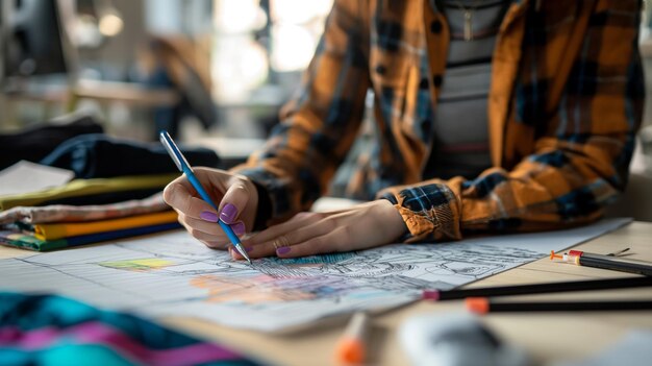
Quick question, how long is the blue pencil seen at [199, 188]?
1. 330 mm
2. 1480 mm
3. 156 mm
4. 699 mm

3.

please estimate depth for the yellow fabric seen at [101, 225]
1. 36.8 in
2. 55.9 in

1.

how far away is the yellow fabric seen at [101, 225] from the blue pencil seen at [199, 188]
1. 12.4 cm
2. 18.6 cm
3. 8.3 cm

1.

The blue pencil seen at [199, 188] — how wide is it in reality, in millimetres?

8 mm

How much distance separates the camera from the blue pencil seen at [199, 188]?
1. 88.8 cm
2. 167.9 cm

1.

